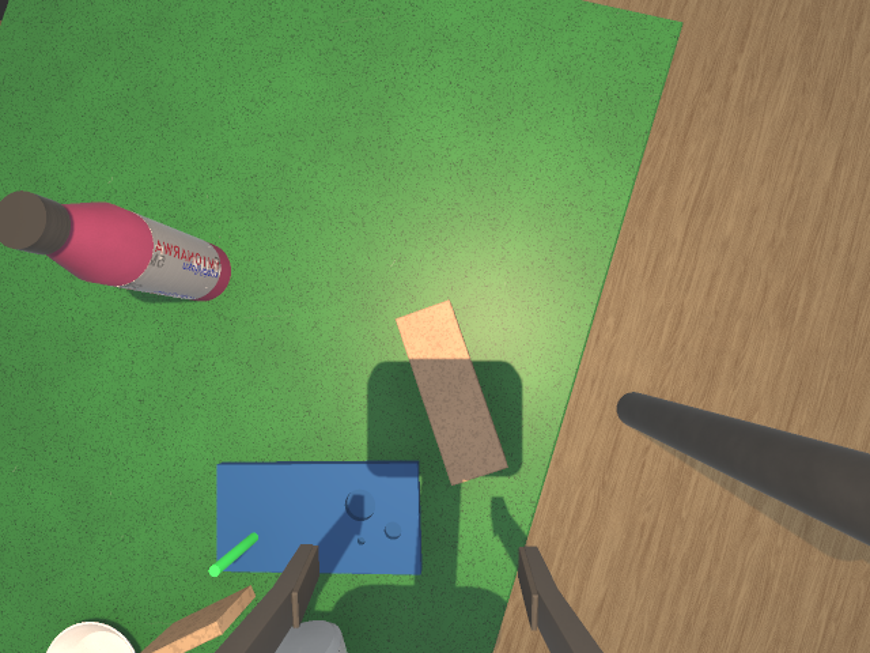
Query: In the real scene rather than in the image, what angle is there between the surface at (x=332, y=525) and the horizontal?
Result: roughly 0 deg
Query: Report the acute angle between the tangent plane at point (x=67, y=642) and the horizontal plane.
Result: roughly 40 deg
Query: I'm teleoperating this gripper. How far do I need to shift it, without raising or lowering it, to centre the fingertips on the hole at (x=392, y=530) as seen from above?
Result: roughly 75 mm
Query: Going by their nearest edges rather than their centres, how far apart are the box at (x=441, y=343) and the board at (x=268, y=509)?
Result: roughly 23 mm
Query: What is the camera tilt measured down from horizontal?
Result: roughly 84 deg
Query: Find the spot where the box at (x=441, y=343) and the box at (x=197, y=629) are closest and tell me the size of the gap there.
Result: roughly 188 mm
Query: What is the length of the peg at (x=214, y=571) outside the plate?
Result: roughly 51 mm
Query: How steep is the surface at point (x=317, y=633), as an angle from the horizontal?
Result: roughly 90 deg
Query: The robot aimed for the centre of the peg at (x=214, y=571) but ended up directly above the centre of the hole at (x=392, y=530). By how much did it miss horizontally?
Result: roughly 111 mm
